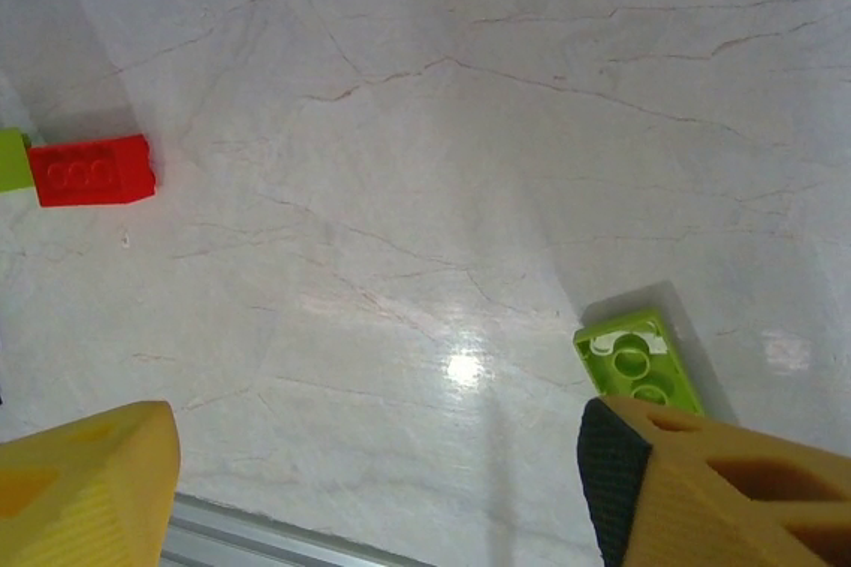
| depth to the green lego at 631,358 | 220 mm |
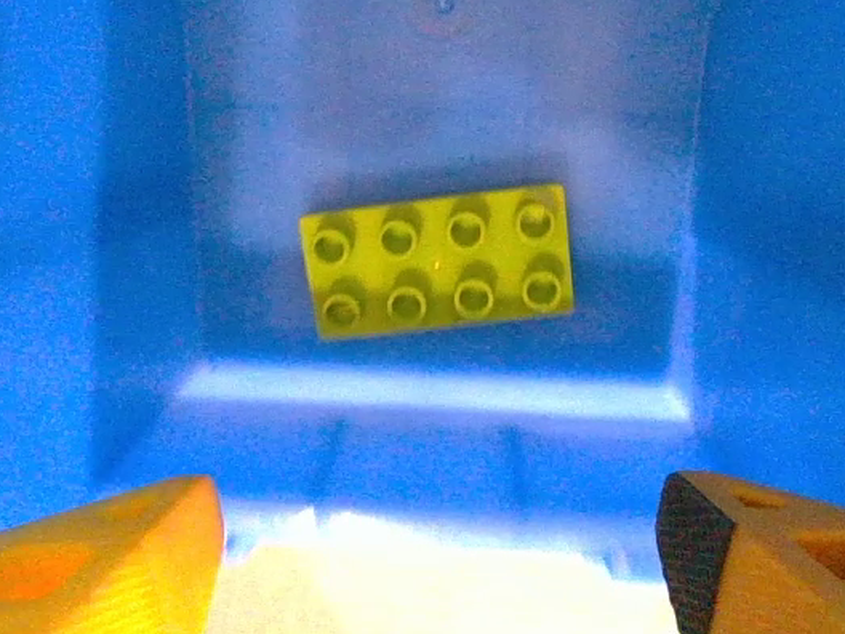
| depth to the lime-green lego at 439,261 | 155 mm |
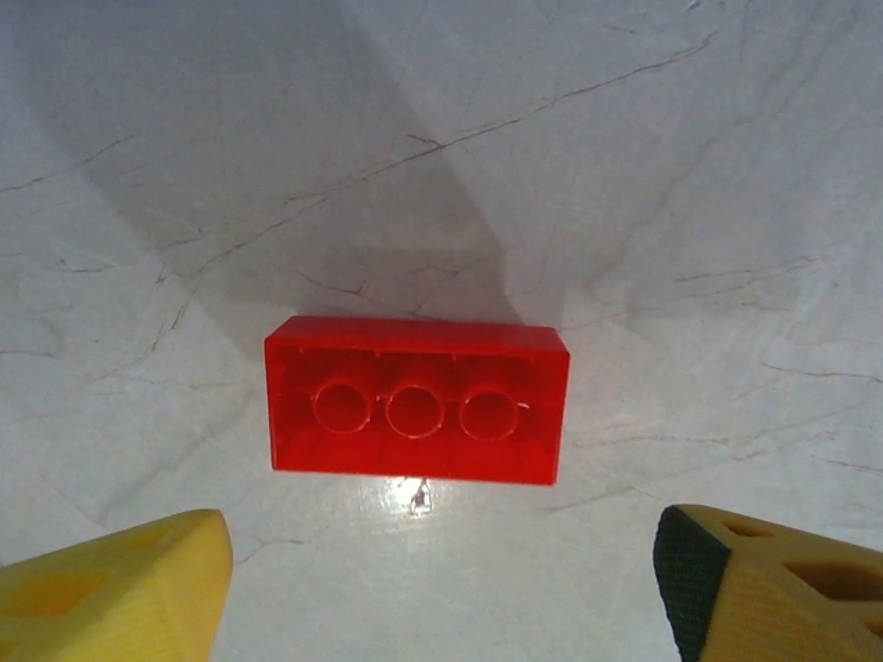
| depth to the red lego at 417,400 | 117 mm |
